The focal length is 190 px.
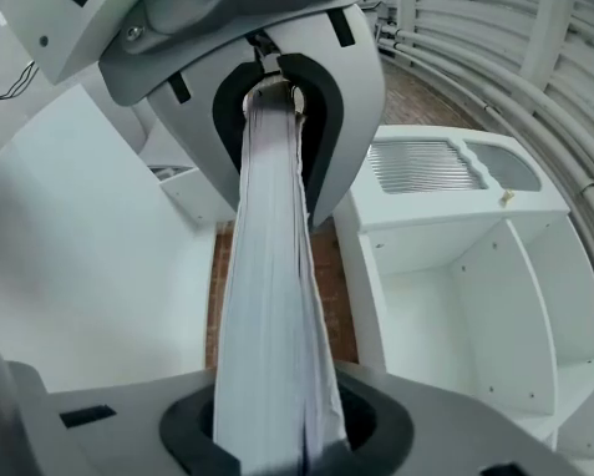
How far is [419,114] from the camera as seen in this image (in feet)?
3.443

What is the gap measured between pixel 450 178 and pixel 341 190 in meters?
0.375

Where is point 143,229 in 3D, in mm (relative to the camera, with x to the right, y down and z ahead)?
(-401, -31, 415)

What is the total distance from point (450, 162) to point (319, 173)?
44.1 cm

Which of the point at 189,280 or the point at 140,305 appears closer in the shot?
the point at 140,305

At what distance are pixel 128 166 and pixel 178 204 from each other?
0.707 ft

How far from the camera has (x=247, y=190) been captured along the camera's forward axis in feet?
0.229

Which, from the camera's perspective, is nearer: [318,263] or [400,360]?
[400,360]

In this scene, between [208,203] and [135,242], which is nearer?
[135,242]

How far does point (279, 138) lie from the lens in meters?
0.079

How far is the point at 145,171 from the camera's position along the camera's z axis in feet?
1.466

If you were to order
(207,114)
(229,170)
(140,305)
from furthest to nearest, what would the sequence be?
(140,305) → (229,170) → (207,114)

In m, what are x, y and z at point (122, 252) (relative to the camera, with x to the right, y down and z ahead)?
(-0.396, 0.022, 0.334)

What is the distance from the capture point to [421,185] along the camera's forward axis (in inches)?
12.66

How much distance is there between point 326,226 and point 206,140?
635 millimetres

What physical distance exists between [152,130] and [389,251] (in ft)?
4.006

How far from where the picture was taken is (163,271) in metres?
0.459

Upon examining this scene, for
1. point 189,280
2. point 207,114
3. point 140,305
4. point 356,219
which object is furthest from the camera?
point 189,280

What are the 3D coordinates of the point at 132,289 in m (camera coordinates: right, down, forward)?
(-0.381, 0.110, 0.340)

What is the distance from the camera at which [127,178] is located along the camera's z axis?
1.243 ft

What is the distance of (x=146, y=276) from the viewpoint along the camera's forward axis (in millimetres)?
392

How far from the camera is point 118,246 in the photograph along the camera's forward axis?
0.327m

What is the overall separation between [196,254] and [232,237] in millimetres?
169
